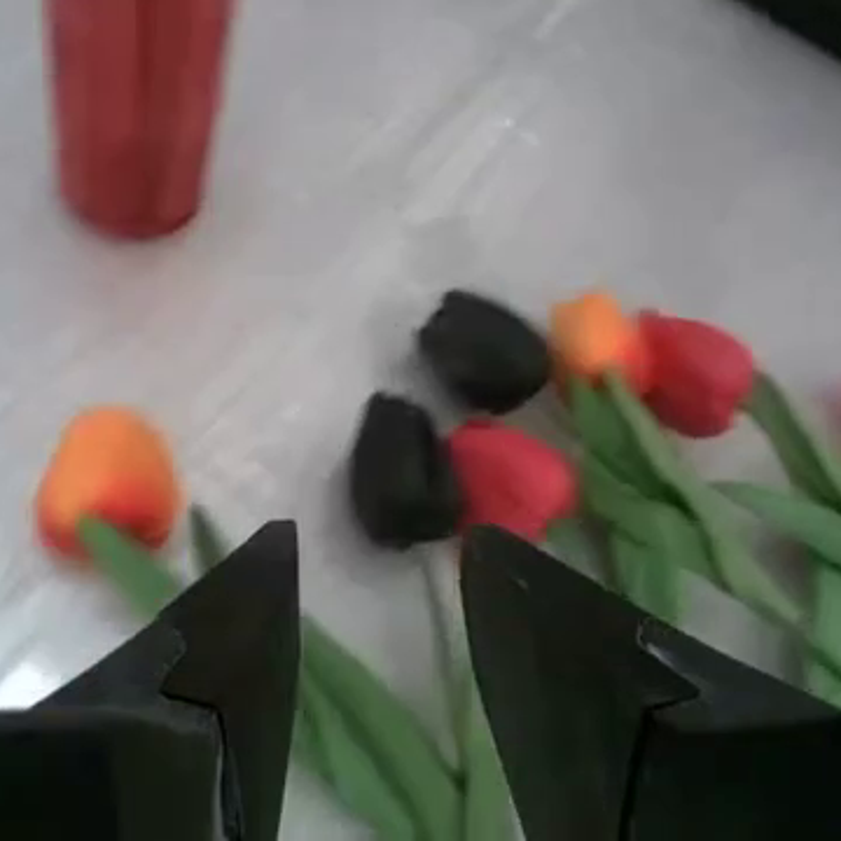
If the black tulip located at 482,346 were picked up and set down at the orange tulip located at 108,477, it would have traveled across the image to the left.
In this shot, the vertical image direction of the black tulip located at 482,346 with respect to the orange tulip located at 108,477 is up.
